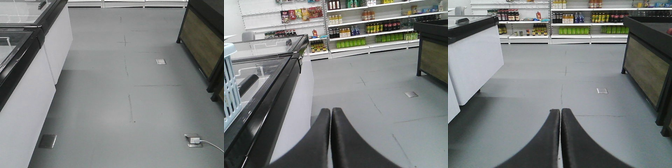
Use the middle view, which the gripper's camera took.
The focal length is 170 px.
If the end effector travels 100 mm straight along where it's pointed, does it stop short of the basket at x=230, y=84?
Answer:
yes
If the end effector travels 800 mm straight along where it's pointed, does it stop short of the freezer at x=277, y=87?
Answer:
no
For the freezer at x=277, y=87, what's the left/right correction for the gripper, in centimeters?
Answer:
16.1 cm to the left
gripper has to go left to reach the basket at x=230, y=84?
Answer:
yes
